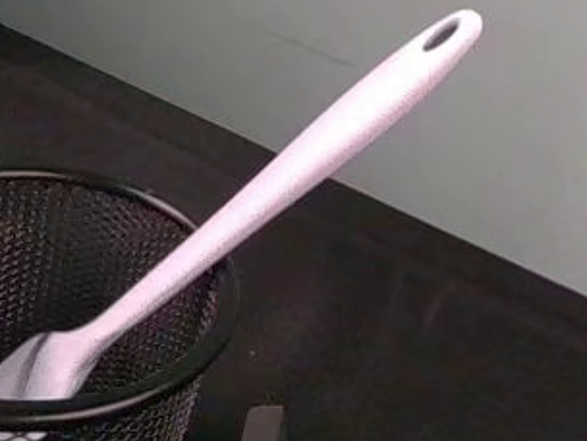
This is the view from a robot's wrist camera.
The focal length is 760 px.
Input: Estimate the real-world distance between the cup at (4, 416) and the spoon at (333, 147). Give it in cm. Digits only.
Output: 8.6
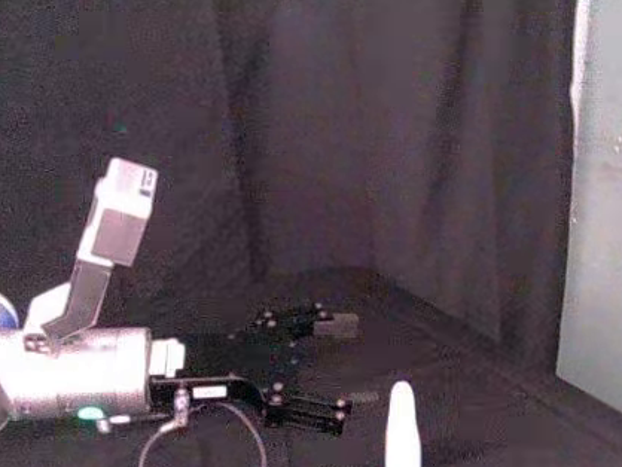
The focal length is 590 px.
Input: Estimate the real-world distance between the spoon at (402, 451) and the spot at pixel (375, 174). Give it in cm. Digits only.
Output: 78.0
